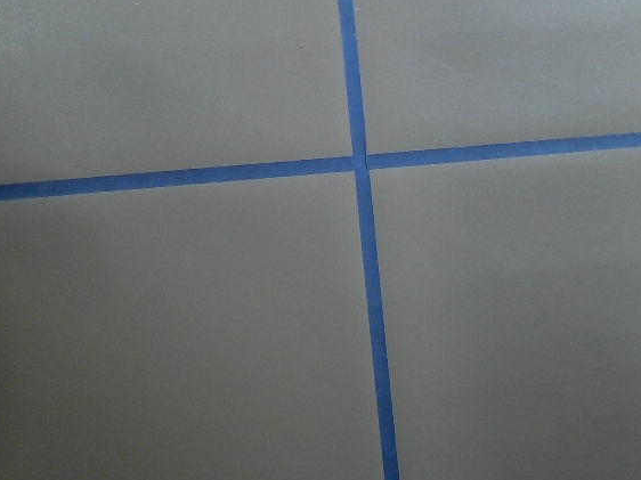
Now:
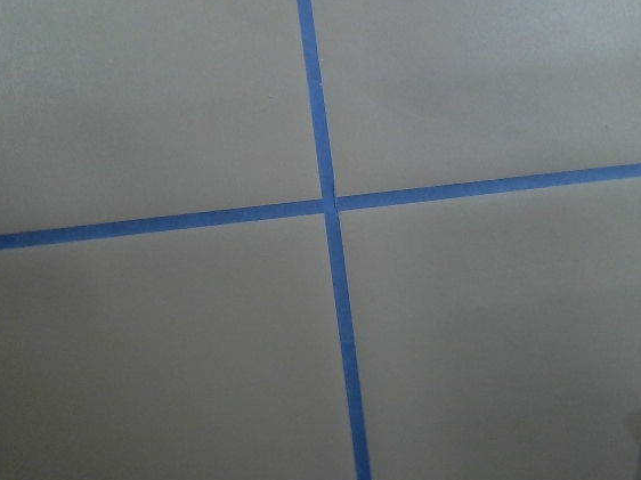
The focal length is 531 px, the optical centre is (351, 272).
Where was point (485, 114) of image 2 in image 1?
[526, 71]
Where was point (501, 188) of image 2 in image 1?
[539, 150]
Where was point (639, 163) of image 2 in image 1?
out of view
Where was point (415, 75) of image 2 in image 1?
[454, 28]
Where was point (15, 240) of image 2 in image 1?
[36, 188]
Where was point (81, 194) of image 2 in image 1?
[104, 143]
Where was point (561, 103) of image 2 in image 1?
[606, 62]
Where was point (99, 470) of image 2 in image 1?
[120, 425]
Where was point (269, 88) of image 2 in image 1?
[301, 37]
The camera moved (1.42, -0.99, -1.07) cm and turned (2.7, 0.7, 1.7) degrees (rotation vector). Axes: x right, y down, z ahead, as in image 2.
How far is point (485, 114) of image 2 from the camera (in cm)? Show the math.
In image 1: (526, 71)
Lens distortion: small
Corrected for the turn = (526, 71) rotated by (-2.7, -0.7, -1.7) degrees = (510, 95)
Disparity in x = 510 - 485 = 25 px
Pixels from centre = 510 - 351 = 159 px
Depth = (focal length * move right - pixels from centre * move ahead) / disparity = (531 * 1.42 - 159 * (-1.07)) / 25 = (754.02 - (-170.13)) / 25 = 924.15 / 25 = 37.0 cm
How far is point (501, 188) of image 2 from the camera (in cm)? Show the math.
In image 1: (539, 150)
Lens distortion: small
Corrected for the turn = (539, 150) rotated by (-2.7, -0.7, -1.7) degrees = (527, 171)
Disparity in x = 527 - 501 = 26 px
Pixels from centre = 527 - 351 = 176 px
Depth = (focal length * move right - pixels from centre * move ahead) / disparity = (531 * 1.42 - 176 * (-1.07)) / 26 = (754.02 - (-188.32)) / 26 = 942.34 / 26 = 36.2 cm
